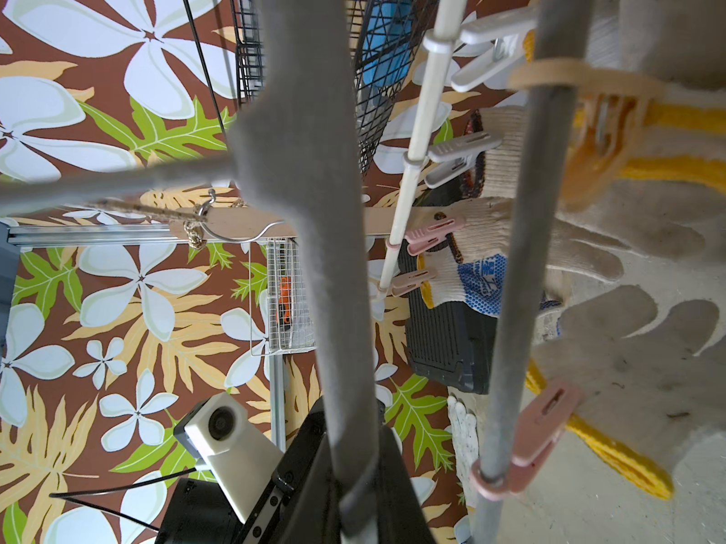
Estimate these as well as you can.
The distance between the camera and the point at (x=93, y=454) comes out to 60 centimeters.
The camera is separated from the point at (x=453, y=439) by 72 centimeters.
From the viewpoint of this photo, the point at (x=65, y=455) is 59 centimeters away.
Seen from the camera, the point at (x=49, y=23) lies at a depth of 28 centimeters.
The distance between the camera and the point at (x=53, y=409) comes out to 60 centimeters.
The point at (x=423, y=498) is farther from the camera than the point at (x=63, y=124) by 32 centimeters.
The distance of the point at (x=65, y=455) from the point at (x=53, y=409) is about 9 centimeters.
